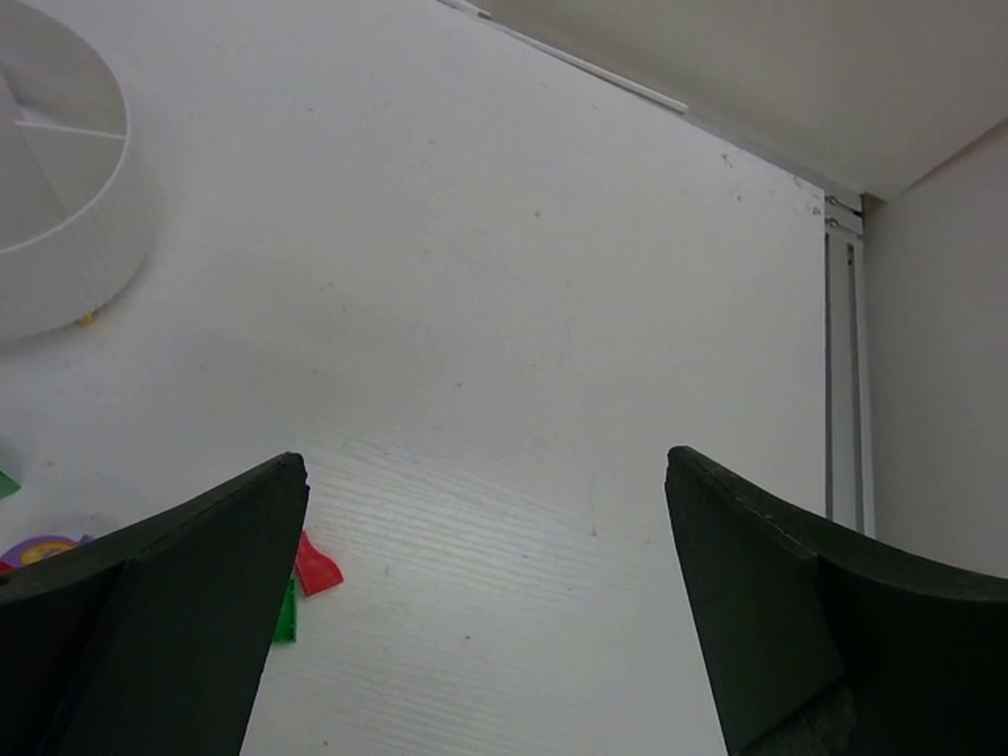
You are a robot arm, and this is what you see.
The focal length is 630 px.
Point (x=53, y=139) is 3.6 inches above the table.
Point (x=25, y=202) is 2.6 inches above the table.
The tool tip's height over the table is 8.4 inches.
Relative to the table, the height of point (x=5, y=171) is 3.5 inches.
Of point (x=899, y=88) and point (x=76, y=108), point (x=76, y=108) is lower.
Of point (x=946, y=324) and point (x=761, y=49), point (x=761, y=49) is higher.
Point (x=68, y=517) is 0.0 inches above the table.
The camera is 13.8 inches above the table.
